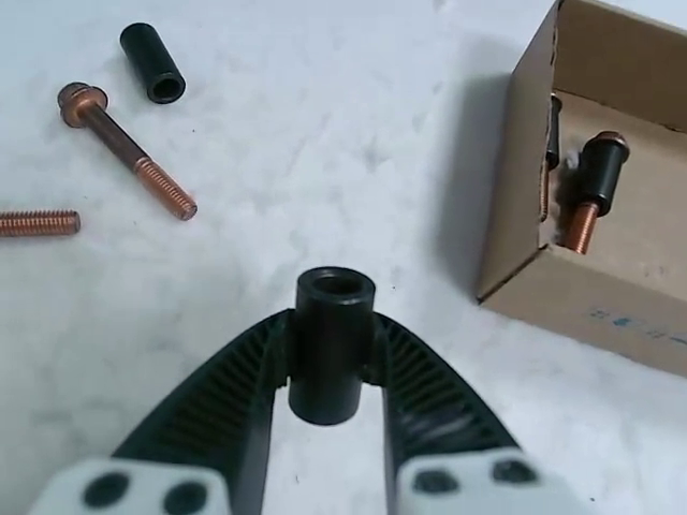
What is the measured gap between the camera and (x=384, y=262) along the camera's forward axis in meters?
0.203

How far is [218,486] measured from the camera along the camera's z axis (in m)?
0.075

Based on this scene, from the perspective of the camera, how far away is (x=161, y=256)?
19.3 centimetres

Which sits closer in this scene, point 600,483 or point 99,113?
point 600,483

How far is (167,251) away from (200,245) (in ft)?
0.041

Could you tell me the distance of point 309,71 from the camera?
25.0cm

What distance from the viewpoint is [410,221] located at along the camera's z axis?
0.702 ft

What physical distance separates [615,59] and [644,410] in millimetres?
162

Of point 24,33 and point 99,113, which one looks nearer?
point 99,113

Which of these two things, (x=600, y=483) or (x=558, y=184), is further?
(x=558, y=184)

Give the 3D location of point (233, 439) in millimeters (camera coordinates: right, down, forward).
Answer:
(-19, 33, 86)

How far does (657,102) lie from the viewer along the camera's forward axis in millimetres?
246

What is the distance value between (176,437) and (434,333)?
12.3 centimetres

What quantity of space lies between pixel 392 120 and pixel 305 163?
52 millimetres

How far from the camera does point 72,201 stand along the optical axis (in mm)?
200

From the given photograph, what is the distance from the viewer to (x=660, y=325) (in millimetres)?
170

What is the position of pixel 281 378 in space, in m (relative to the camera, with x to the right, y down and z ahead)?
(-0.014, 0.031, 0.118)

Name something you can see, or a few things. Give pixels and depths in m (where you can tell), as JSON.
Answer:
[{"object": "box wall", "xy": [515, 215], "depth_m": 0.189}, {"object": "held sleeve", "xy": [335, 295]}]
